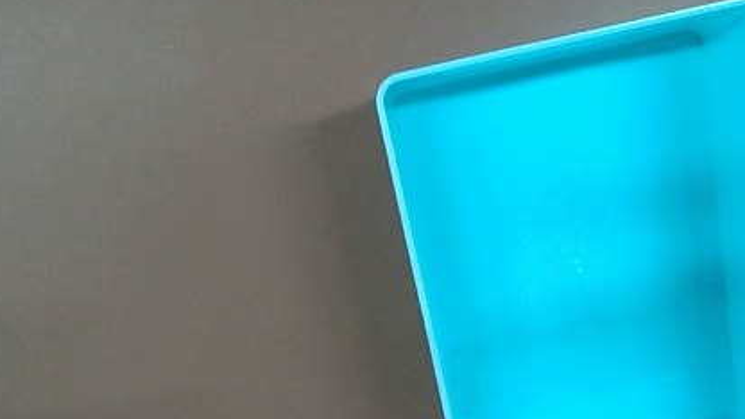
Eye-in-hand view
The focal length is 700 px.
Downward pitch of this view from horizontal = 81 degrees
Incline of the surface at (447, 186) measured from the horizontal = 0 degrees
